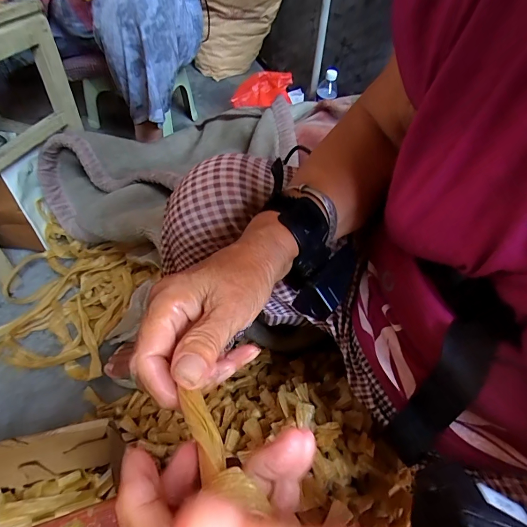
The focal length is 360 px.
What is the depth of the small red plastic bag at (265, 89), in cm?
116.0
